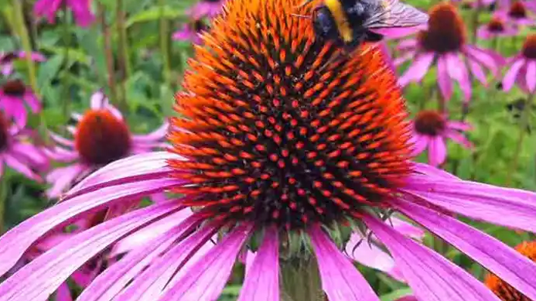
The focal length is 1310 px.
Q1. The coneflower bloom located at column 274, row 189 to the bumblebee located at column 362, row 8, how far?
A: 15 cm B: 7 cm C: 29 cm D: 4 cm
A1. D: 4 cm

